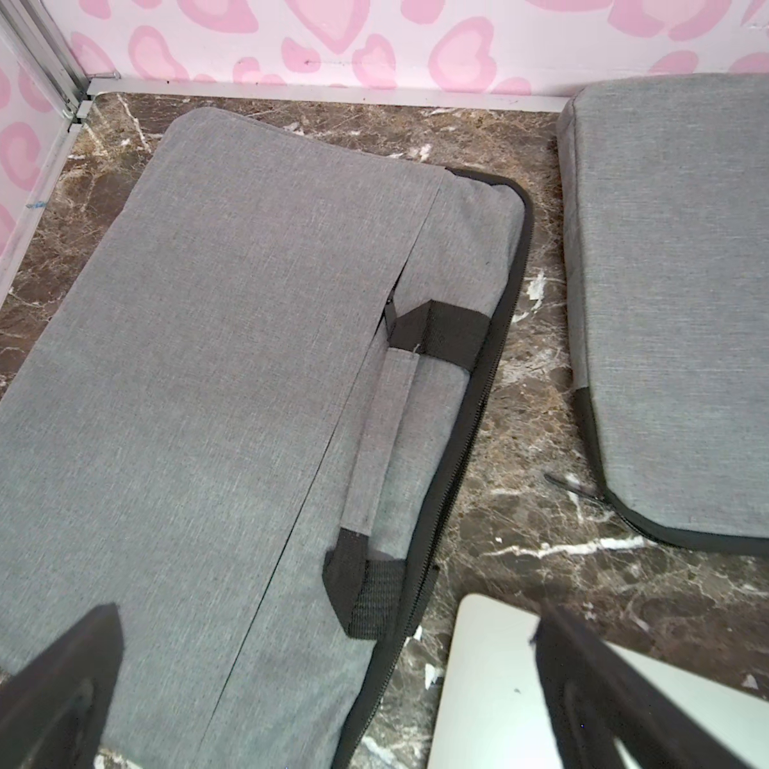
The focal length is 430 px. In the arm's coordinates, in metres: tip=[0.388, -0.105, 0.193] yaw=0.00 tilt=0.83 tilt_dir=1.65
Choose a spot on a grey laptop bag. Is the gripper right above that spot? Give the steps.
Grey laptop bag: pixel (191, 366)
Where the gripper would land: (352, 585)
Error right in the image ≈ -0.102 m
Error up in the image ≈ 0.123 m
Image right, in the arm's axes = (cos(yaw), sin(yaw)) = (cos(0.00), sin(0.00)) = (1.000, 0.000)
Image up, in the arm's axes = (-sin(yaw), cos(yaw)) = (0.000, 1.000)
Move = error right · image right + error up · image up = -0.102 · (1.000, 0.000) + 0.123 · (0.000, 1.000) = (-0.102, 0.123) m
New position = tip + move = (0.388, -0.105) + (-0.102, 0.123) = (0.286, 0.018) m
Length of the move = √((-0.102)² + 0.123²) = 0.160 m
Lined up (within 0.02 m)? 0.160 ≥ 0.02, so no
